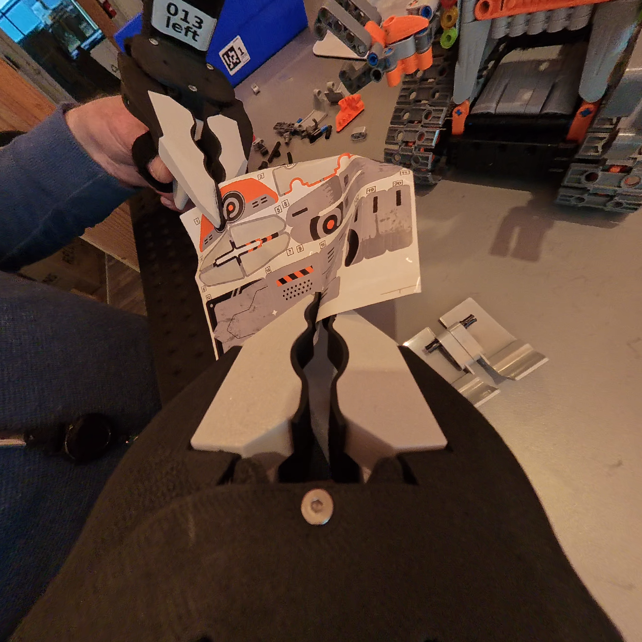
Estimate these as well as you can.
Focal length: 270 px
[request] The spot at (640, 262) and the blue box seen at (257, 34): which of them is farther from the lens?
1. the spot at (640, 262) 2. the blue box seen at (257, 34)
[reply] 2
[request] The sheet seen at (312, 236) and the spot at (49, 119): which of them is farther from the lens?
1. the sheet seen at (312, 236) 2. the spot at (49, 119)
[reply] 2
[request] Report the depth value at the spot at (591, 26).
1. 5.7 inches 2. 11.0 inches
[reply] 1
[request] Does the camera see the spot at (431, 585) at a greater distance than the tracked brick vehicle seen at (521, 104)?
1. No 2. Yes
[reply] 1
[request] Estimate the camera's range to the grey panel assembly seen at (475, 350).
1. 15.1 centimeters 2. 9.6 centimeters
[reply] 1
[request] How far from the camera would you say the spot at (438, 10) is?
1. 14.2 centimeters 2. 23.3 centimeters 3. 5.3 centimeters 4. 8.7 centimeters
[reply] 1
